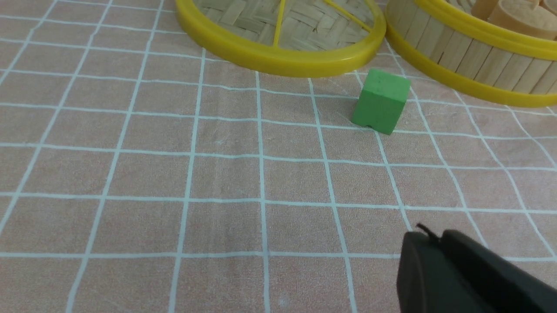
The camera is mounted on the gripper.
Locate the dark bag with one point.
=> No dark bag in this image.
